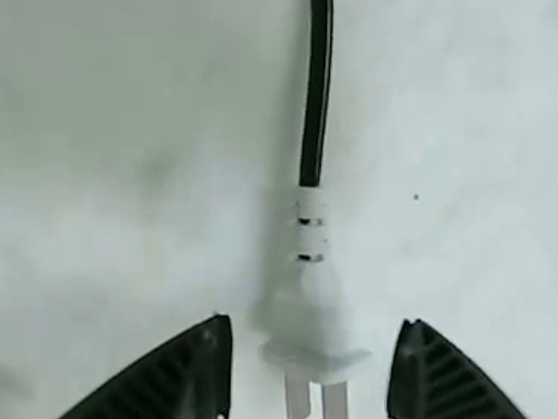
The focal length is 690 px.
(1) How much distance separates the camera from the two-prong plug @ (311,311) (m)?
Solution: 0.156 m.
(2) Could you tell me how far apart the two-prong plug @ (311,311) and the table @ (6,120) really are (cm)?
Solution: 7.6 cm.
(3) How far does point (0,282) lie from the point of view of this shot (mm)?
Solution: 149 mm.
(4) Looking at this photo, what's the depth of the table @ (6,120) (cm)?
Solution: 14.2 cm.
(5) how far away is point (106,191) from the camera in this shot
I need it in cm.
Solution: 14.7 cm.
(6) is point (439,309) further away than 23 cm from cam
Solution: No.
